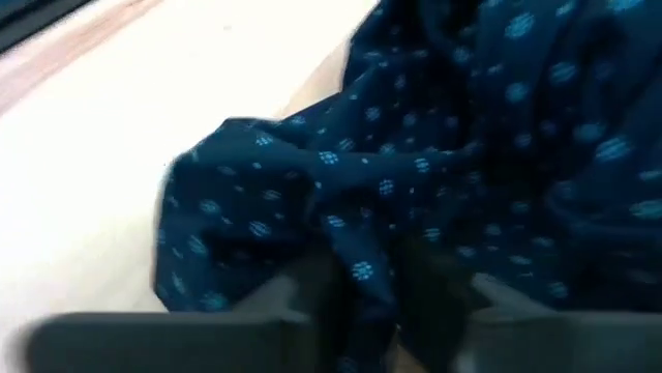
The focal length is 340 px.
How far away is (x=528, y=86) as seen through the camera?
0.09 m

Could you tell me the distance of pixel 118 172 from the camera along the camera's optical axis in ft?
0.37

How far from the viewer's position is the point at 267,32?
0.15m

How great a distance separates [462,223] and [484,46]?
2.15 inches

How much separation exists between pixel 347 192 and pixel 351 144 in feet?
0.08

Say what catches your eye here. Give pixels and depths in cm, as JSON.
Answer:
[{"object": "navy garment", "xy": [364, 271], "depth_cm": 8.3}]

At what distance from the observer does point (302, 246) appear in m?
0.10

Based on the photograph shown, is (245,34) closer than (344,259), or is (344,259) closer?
(344,259)

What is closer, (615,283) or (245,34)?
(615,283)

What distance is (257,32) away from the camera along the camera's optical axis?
0.15 meters

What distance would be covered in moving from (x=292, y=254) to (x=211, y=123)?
64 millimetres

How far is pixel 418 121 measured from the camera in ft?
0.39

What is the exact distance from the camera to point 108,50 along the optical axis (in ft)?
0.45

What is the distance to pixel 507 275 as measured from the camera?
102mm

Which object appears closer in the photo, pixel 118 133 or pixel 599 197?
pixel 599 197

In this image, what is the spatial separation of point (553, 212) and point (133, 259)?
0.419ft

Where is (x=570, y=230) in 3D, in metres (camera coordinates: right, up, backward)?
(0.067, -0.012, -0.094)

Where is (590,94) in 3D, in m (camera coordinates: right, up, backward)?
(0.067, 0.024, -0.087)
